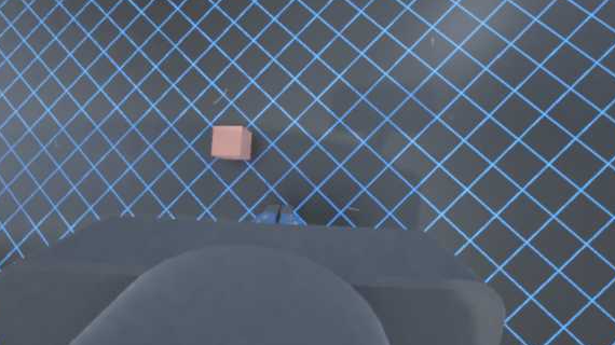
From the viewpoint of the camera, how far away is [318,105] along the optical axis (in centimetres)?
19.0

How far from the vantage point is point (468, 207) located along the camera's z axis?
0.18 meters

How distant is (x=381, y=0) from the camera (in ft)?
0.63

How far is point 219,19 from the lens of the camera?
203 mm

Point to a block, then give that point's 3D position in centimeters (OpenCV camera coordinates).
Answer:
(231, 142), at (-5.5, -2.2, 17.2)

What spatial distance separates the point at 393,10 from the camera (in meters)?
0.19

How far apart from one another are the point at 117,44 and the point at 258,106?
147mm

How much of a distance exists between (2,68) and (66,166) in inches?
4.93

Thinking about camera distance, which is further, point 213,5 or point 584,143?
point 213,5

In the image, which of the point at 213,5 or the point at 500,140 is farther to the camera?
the point at 213,5

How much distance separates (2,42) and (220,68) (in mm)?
229

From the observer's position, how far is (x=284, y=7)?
0.20 metres

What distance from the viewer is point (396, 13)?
0.621 ft

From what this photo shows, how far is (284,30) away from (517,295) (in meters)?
0.26

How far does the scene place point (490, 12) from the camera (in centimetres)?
18.3

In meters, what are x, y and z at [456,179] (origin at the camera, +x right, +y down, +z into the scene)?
(0.105, 0.004, 0.178)

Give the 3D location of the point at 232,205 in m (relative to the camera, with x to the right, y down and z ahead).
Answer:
(-0.060, 0.025, 0.191)
